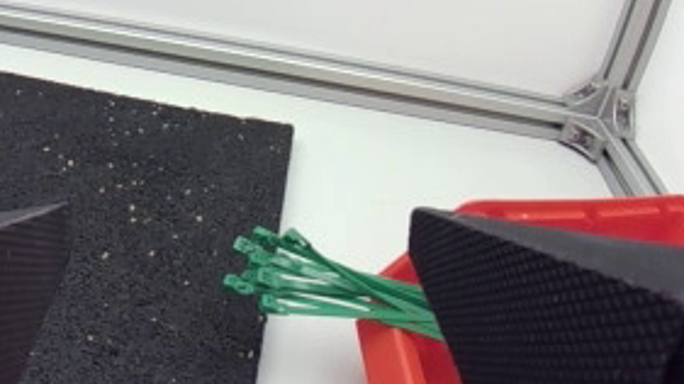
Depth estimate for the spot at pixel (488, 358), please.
8.4 centimeters

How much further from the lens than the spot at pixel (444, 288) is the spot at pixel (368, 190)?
38.8 centimeters

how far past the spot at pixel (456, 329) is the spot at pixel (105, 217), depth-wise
27.6 centimeters

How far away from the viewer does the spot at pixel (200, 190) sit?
41.6 centimeters

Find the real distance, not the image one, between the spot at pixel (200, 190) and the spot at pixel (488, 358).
35.8 centimeters

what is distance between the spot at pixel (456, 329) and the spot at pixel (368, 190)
39.2 centimeters

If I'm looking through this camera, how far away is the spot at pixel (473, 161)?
55.7 centimeters

